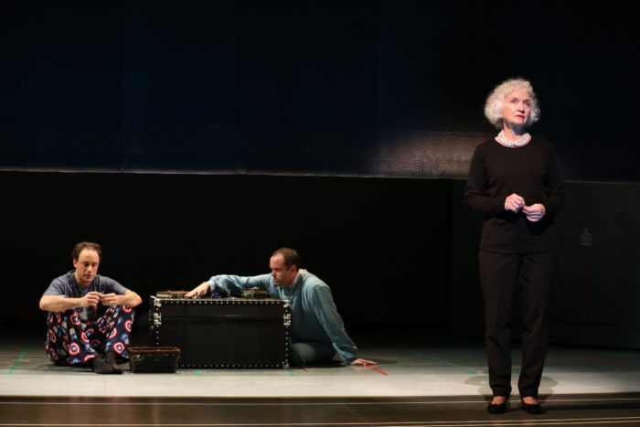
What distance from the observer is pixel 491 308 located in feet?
15.4

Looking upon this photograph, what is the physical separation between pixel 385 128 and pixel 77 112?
2.12m

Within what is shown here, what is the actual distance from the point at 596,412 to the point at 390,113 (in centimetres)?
295

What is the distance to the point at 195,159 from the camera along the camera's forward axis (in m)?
6.86

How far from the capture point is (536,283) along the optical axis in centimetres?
467

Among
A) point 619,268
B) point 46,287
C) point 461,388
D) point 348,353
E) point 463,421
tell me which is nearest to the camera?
point 463,421

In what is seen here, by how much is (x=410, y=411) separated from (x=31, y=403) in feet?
5.88

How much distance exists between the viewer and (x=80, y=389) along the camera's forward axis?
5.31 meters

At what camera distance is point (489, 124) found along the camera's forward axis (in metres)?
7.23

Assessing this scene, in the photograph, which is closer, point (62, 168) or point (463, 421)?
point (463, 421)

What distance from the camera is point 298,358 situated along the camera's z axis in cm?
662

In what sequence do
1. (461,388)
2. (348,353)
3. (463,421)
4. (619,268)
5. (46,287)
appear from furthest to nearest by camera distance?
(46,287) → (619,268) → (348,353) → (461,388) → (463,421)

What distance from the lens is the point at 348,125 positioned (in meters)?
7.02

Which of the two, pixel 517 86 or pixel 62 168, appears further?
pixel 62 168

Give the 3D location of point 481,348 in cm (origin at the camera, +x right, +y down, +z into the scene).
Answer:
(133, 112, 829)

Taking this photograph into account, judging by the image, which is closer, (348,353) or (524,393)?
(524,393)

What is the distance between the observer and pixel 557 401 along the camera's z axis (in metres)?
5.09

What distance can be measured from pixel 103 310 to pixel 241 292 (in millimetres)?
3196

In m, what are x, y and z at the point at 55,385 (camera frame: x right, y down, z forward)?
(-1.45, 0.94, 5.50)

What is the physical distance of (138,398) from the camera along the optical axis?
4977mm

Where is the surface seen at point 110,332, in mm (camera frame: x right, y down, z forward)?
(-1350, 765, 6457)

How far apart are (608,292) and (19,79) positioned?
5138mm

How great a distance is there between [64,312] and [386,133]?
2497 millimetres
